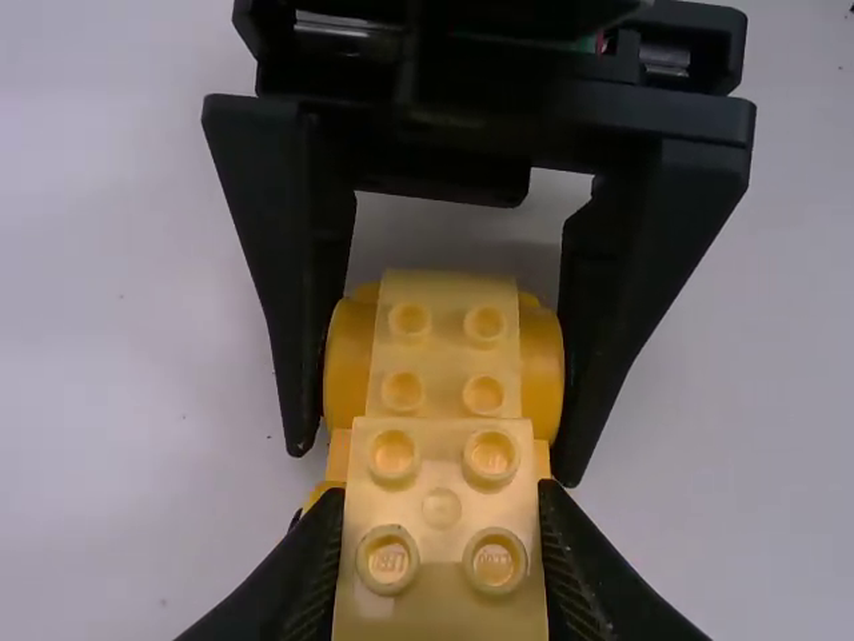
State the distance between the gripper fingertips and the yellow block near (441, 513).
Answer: 13 millimeters
